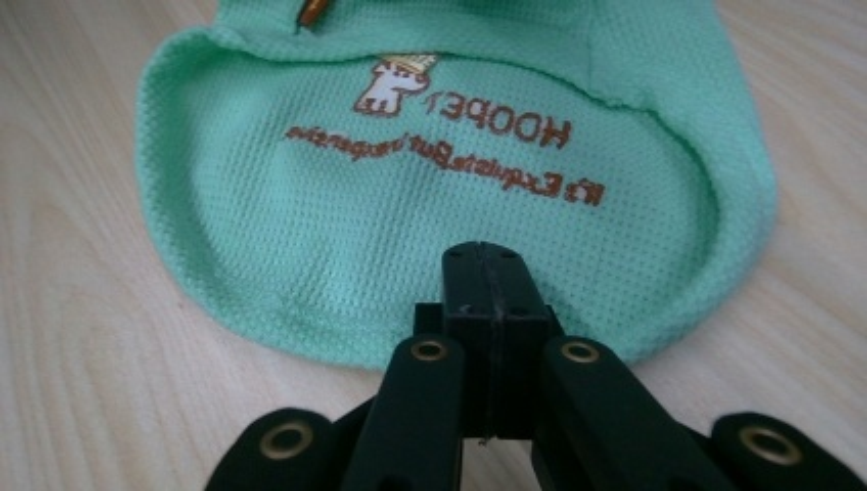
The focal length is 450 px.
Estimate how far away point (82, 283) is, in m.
0.130
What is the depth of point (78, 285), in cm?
13.0
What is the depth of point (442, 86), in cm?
13.9
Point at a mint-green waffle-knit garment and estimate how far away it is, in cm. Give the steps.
Pixel: (567, 148)
Edge pixels: (140, 183), (773, 183)
Apparent span = 773 - 140 = 633 px
Real span: about 17.9 cm
Distance from the camera = focal length * real span / apparent span = 450 * 17.9 / 633 = 12.7 cm
